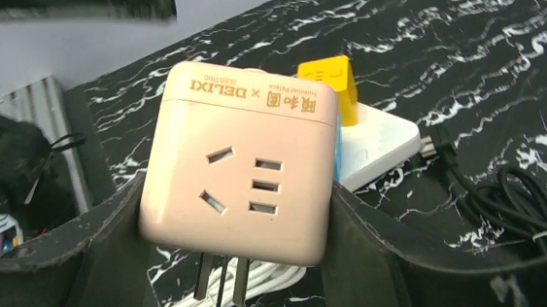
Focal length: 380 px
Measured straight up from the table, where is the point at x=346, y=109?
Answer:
6.7 cm
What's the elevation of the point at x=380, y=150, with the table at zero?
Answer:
4.4 cm
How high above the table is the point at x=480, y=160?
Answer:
0.0 cm
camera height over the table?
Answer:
38.6 cm
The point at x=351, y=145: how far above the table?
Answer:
4.1 cm
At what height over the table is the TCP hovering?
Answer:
26.3 cm
